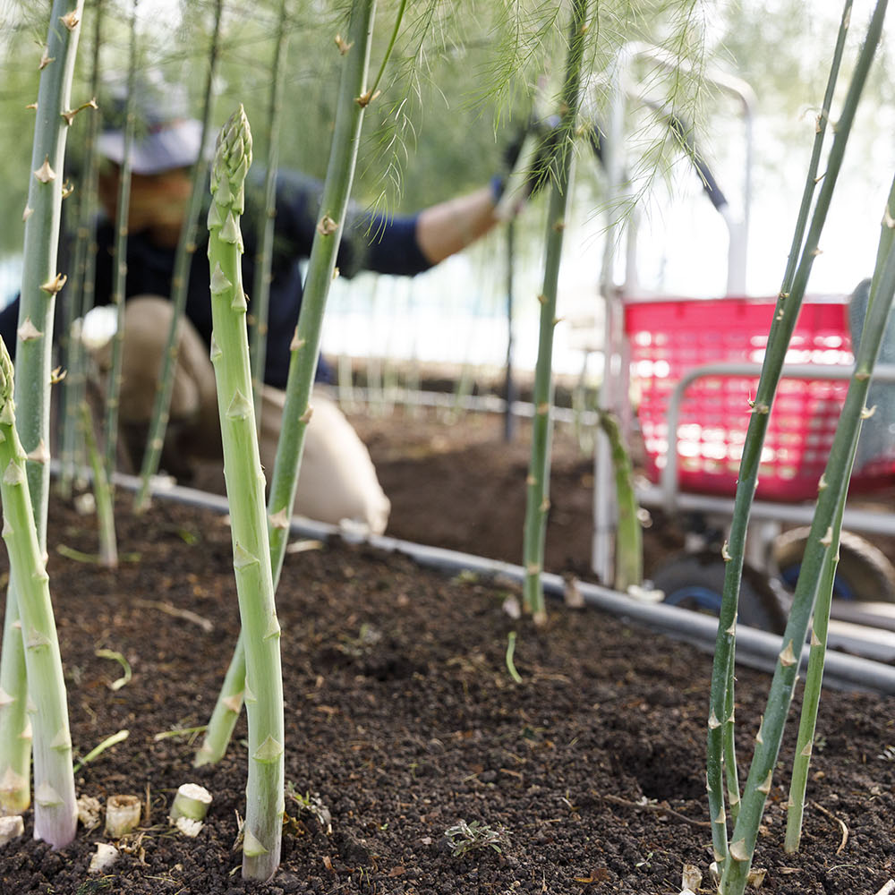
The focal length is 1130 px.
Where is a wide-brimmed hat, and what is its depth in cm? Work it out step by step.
Pixel: (151, 126)
Opposite edges: (106, 99), (200, 156)
Size in pixels = √((200 - 106)² + (156 - 99)²) = 110 px
Actual size ≈ 16.1 cm
Depth = focal length × actual size / size in pixels = 1130 × 16.1 / 110 = 165.4 cm
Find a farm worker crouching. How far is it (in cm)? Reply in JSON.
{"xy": [152, 308], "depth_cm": 180.3}
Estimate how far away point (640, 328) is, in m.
1.41
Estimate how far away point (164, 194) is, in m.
1.73
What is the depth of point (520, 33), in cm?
79.7
